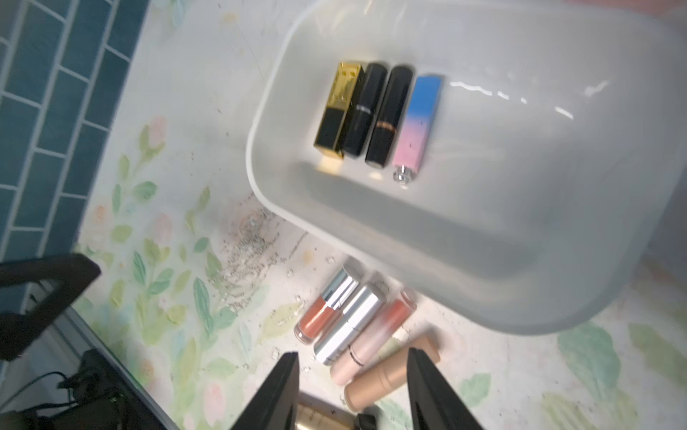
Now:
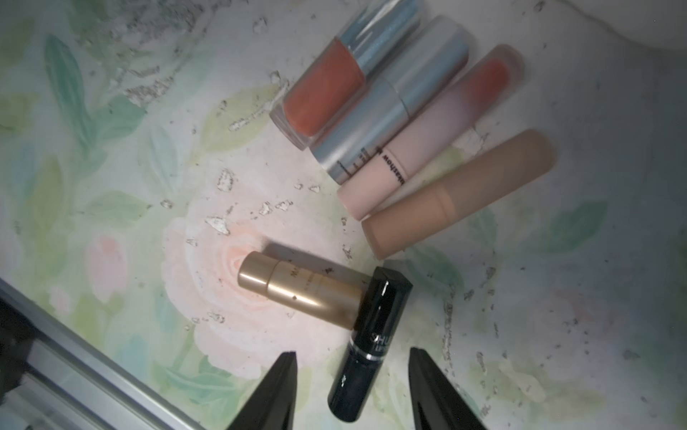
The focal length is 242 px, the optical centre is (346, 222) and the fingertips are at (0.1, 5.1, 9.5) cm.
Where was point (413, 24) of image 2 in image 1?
[355, 286]
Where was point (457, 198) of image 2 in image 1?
[389, 378]
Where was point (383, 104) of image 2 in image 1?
[343, 327]
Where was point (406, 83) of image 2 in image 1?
[353, 317]
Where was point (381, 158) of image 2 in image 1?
[348, 353]
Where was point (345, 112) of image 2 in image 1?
[327, 329]
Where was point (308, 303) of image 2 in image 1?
out of view
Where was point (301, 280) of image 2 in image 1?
[315, 422]
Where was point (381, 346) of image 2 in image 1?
out of view
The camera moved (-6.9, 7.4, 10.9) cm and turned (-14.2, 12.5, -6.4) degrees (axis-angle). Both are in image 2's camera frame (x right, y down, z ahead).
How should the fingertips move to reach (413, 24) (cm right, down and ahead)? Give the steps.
Same point in image 1: (355, 286)
Lens distortion: small, but non-square pixels can throw off triangulation
Estimated depth ≈ 10.1 cm
Right of the camera ≈ 2.8 cm
Down from the camera ≈ -7.7 cm
From the fingertips = (right, down, depth) - fingertips = (2.8, -7.7, 10.1) - (0.1, 5.1, 9.5) = (2.7, -12.8, 0.6) cm
Would the fingertips close on that exact spot? no
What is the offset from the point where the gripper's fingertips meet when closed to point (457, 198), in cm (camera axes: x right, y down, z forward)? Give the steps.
Same point in image 1: (389, 378)
Lens distortion: small
Corrected for the turn = (389, 378) rotated by (14.2, -12.5, 6.4) degrees = (321, 303)
Disparity in x = 321 - 457 = -136 px
Pixels from centre = 321 - 346 = -25 px
Depth = (focal length × move right - pixels from centre × move ahead) / disparity = (242 × (-6.9) - (-25) × 10.9) / (-136) = (-1669.8 - (-272.5)) / (-136) = -1397.3 / (-136) = 10.3 cm
Right of the camera = (x - centre x) × depth / focal length = (457 - 346) × 10.3 / 242 = 4.7 cm
Down from the camera = (y - centre y) × depth / focal length = (198 - 222) × 10.3 / 242 = -1.0 cm
From the fingertips = (right, down, depth) - fingertips = (4.7, -1.0, 10.3) - (0.1, 5.1, 9.5) = (4.6, -6.1, 0.8) cm
Would the fingertips close on that exact spot? no
